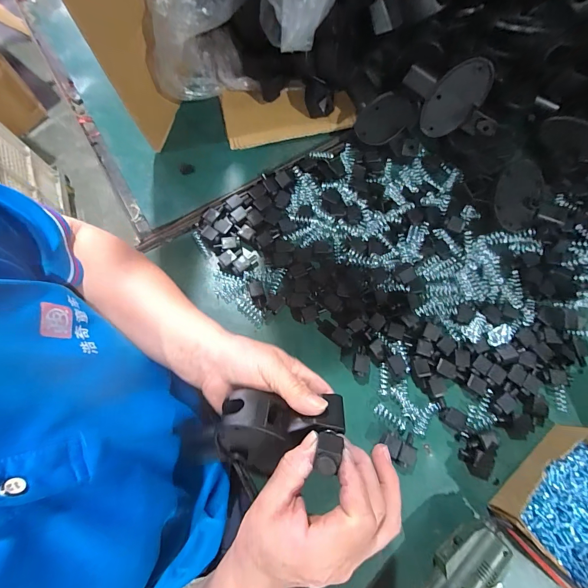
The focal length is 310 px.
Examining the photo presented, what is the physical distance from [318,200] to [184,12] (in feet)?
0.895

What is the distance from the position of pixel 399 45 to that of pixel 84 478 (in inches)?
22.67

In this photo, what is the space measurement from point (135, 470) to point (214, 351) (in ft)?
0.355

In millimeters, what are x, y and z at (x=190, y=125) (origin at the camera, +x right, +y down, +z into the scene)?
(-173, -282, 518)

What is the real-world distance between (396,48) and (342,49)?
72mm

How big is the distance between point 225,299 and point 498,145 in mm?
449

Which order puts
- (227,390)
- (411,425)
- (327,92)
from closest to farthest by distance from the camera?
(227,390)
(411,425)
(327,92)

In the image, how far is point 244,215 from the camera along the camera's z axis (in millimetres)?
444

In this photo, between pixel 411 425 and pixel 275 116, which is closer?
pixel 411 425

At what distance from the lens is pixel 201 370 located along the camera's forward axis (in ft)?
0.920

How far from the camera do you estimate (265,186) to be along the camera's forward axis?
46.0 centimetres

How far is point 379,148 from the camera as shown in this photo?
0.469m

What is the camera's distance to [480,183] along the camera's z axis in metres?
0.427

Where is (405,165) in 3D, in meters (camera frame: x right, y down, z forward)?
(0.172, -0.199, 0.478)

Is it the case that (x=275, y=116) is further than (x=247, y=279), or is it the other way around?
(x=275, y=116)

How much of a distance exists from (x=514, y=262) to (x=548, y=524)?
0.305 m

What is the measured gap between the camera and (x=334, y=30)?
39.5cm

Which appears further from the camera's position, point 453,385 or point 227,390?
point 453,385

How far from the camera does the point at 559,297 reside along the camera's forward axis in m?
0.406

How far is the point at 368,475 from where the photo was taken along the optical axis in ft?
0.719

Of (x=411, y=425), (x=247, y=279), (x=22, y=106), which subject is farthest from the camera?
(x=22, y=106)

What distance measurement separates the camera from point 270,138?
49.0 cm

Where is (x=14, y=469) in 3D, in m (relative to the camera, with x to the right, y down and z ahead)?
(-0.156, 0.098, 0.172)
